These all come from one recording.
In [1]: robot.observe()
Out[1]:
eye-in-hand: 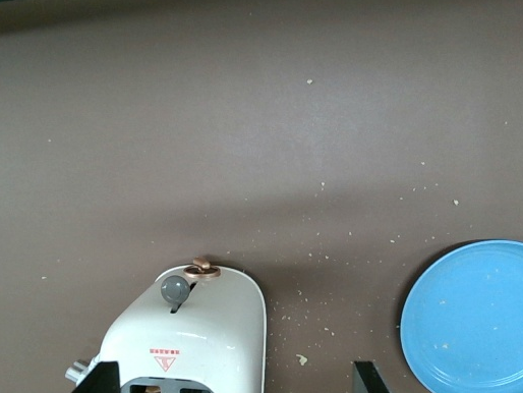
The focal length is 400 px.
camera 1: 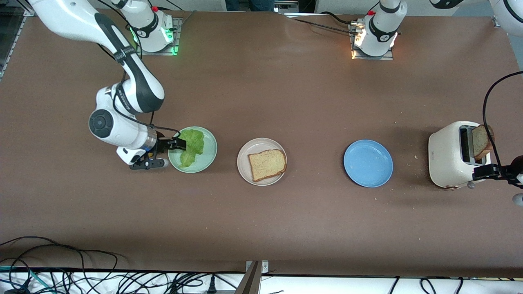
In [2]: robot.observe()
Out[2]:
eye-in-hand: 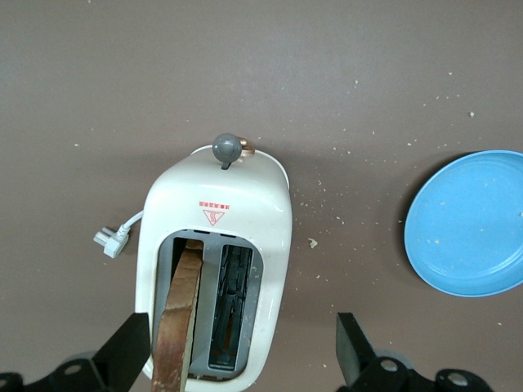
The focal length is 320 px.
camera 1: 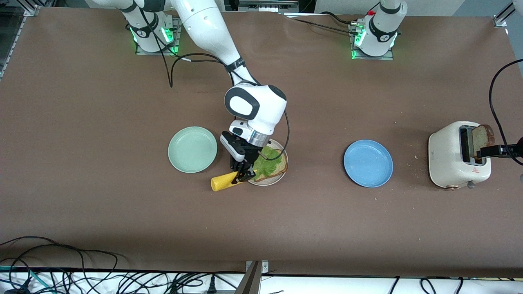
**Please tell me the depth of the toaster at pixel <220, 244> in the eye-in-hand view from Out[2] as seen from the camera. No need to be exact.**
265 millimeters

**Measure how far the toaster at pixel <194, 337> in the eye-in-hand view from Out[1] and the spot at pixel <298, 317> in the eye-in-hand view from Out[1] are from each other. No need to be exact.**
187 millimeters

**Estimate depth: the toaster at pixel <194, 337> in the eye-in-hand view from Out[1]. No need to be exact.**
304 millimeters

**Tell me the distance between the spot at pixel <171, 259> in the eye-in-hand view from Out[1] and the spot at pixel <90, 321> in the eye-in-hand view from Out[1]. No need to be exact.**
134 millimeters

